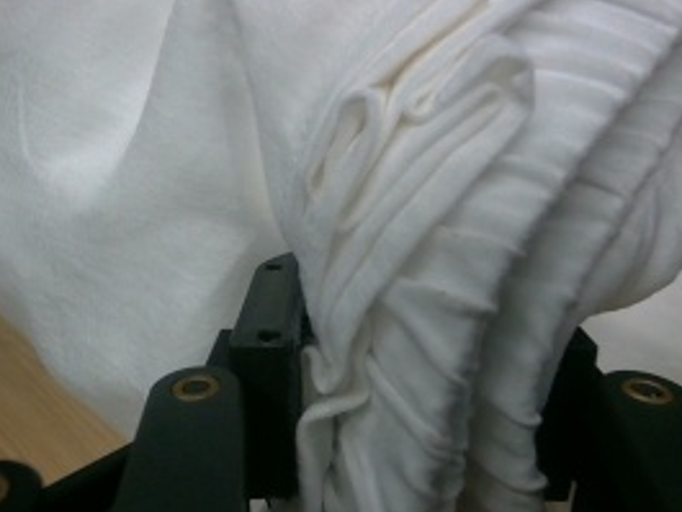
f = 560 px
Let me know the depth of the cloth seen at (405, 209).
6.5 centimeters.
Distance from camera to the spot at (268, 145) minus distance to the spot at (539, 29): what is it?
Just about 2.3 centimeters.
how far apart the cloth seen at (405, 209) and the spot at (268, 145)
Somewhere around 3.1 centimeters.
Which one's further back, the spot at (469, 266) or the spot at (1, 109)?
The spot at (1, 109), by depth.
